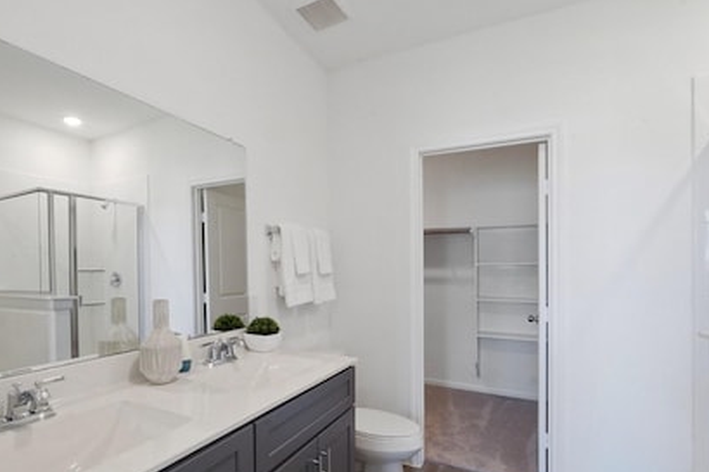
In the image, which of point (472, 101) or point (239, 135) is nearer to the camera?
point (239, 135)

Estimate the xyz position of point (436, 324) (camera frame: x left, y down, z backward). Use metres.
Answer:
(-0.80, 0.95, -4.17)

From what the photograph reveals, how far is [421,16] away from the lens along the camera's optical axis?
2424 mm

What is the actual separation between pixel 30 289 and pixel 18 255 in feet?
0.34

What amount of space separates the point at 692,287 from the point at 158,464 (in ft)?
7.89

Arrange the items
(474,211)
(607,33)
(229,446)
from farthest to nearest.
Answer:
(474,211), (607,33), (229,446)

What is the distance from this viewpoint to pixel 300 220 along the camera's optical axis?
2410mm

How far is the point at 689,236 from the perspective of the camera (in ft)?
6.96

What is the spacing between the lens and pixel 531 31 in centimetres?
249

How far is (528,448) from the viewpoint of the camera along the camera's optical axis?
2770 millimetres

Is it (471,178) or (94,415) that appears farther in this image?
(471,178)

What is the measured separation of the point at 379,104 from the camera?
108 inches

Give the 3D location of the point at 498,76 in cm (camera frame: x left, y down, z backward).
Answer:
(-78, -88, -252)

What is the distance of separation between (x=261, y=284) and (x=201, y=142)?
30.1 inches

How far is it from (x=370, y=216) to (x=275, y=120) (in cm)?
88

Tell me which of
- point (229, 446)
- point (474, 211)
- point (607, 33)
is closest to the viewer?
point (229, 446)

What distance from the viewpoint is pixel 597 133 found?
90.8 inches

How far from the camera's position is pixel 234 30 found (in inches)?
77.5

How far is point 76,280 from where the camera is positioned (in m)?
1.14

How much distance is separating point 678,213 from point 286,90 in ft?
6.88

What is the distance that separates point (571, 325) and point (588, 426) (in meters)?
0.53

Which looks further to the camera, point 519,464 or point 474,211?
point 474,211

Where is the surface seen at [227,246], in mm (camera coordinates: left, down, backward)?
(621, 58, -1800)
